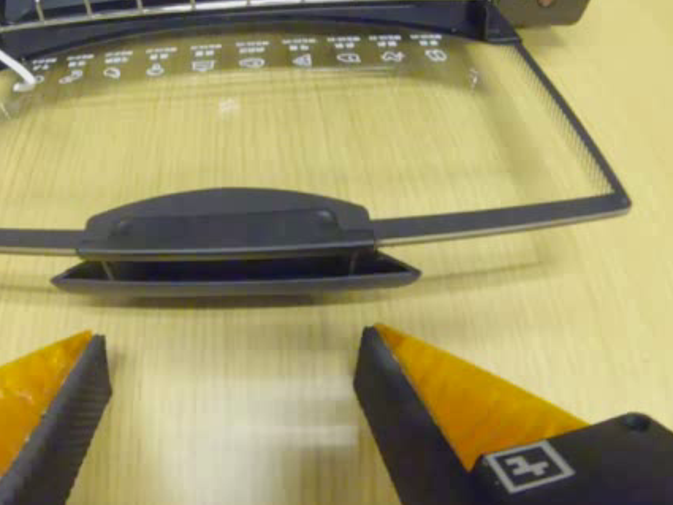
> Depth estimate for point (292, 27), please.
It's about 23.0 centimeters away.
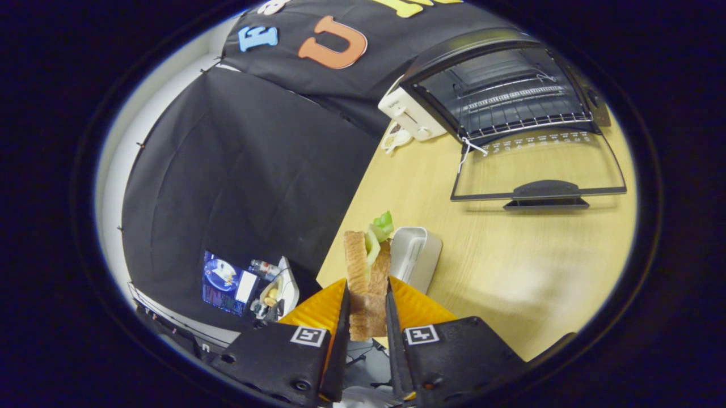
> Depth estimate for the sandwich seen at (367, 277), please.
It's about 12.6 centimeters away.
